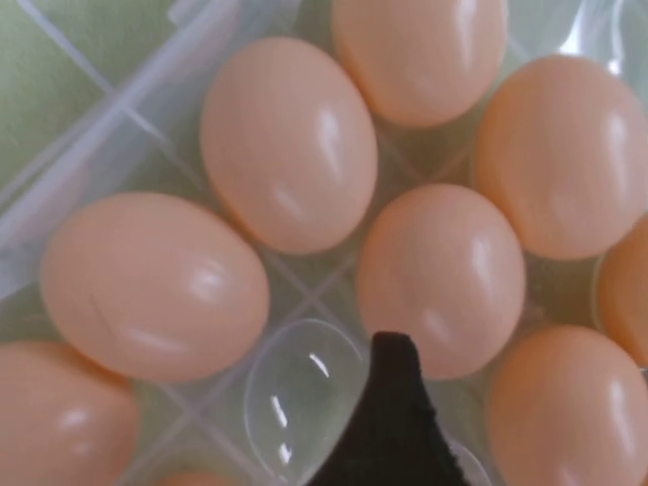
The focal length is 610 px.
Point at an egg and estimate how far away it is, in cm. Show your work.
Position in the image: (441, 279)
Edges: (374, 225), (513, 331)
Size in pixels = sqrt((513 - 374)^2 + (331 - 225)^2) = 175 px
Actual size ≈ 4.4 cm
Distance = focal length * actual size / size in pixels = 610 * 4.4 / 175 = 15.3 cm
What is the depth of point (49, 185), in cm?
18.2
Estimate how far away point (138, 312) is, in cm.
13.9
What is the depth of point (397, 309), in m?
0.15
